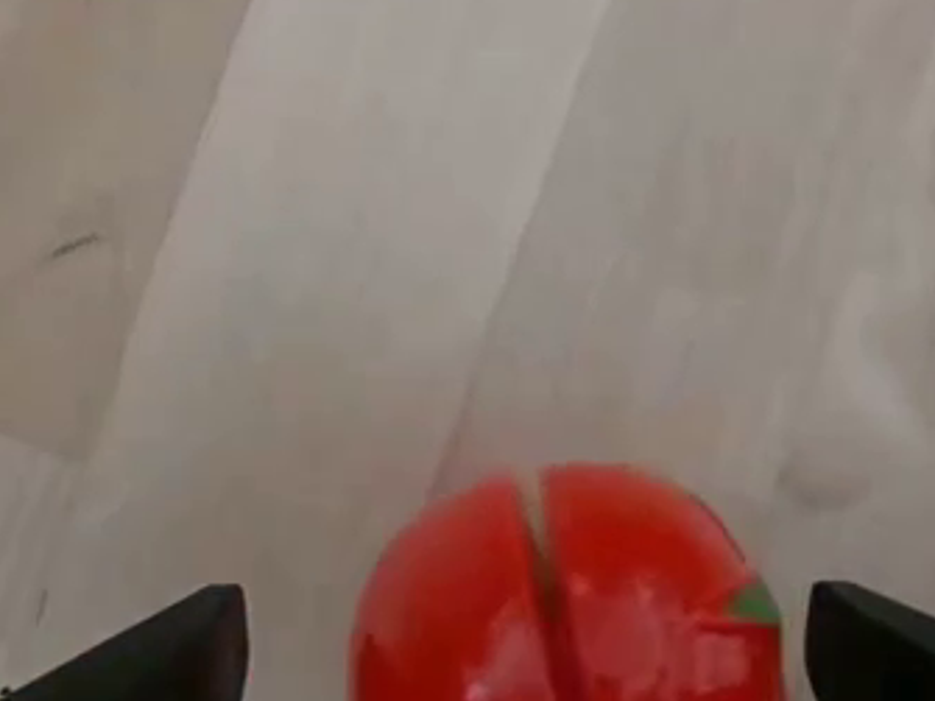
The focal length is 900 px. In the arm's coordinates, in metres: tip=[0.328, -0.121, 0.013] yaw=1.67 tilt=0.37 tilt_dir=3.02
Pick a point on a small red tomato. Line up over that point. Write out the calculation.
Small red tomato: at (565, 640)
Going straight down, the gripper lands at: (525, 615)
Offset right in the image ≈ -0.001 m
Offset up in the image ≈ 0.002 m
Image right, in the arm's axes = (cos(yaw), sin(yaw)) = (cos(1.67), sin(1.67)) = (-0.099, 0.995)
Image up, in the arm's axes = (-sin(yaw), cos(yaw)) = (-0.995, -0.099)
Move = offset right · image right + offset up · image up = -0.001 · (-0.099, 0.995) + 0.002 · (-0.995, -0.099) = (-0.002, -0.001) m
Target = tip + move = (0.328, -0.121) + (-0.002, -0.001) = (0.326, -0.122) m
Length of the move = √((-0.002)² + (-0.001)²) = 0.002 m
Already lined up (within 0.02 m)? 0.002 < 0.02, so yes
